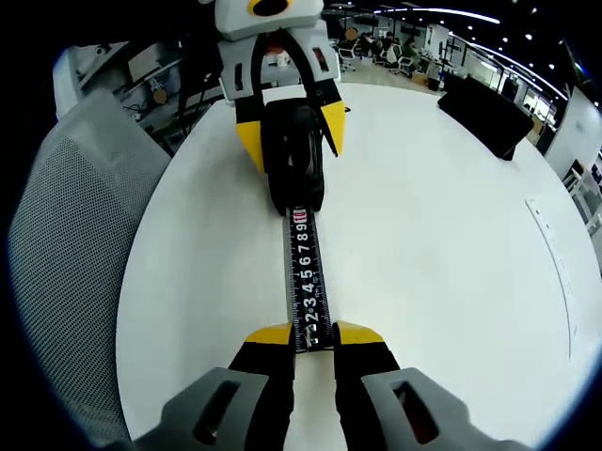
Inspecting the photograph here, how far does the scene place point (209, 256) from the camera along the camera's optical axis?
158 millimetres

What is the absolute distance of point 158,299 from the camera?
136 mm

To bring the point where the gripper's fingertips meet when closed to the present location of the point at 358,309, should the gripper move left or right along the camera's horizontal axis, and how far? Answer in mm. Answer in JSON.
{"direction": "right", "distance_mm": 31}

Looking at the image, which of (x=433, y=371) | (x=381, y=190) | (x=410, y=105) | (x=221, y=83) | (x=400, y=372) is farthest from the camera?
(x=410, y=105)

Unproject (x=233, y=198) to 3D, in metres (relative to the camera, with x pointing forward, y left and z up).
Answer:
(0.194, 0.077, 0.033)

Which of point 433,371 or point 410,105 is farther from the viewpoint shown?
point 410,105

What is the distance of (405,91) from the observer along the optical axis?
0.402 meters

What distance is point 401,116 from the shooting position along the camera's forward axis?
0.294 metres

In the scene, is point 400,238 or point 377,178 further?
point 377,178

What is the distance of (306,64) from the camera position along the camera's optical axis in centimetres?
11.6

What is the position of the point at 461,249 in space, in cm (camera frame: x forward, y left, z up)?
(14.7, -14.4, -1.7)

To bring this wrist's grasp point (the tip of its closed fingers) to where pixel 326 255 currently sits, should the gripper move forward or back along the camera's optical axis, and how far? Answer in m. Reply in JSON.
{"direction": "forward", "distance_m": 0.028}

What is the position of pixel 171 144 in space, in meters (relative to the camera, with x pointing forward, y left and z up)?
(1.124, 1.014, 0.645)

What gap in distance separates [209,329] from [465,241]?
238 mm

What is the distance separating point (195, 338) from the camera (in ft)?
0.390

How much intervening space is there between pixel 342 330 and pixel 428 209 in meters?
0.151

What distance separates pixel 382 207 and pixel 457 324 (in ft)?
0.414

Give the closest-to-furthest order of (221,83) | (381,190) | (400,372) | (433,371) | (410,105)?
1. (400,372)
2. (433,371)
3. (221,83)
4. (381,190)
5. (410,105)

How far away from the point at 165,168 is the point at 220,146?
0.109 meters

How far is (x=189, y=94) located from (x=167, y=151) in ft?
2.073

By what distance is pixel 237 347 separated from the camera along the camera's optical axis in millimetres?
117

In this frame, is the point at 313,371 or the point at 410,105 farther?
the point at 410,105

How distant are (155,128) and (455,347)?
71.32 inches

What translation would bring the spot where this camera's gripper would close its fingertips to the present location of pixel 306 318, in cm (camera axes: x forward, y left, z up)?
(-0.5, 0.5, 0.5)

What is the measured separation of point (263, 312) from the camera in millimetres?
132

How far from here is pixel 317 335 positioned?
11.2 cm

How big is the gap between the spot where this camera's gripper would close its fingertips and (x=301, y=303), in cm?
1.6
